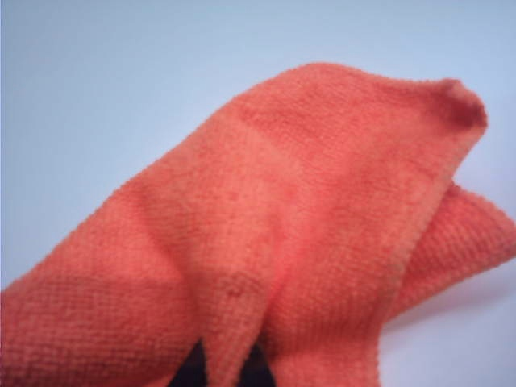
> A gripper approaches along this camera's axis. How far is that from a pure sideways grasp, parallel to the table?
Roughly 62 deg.
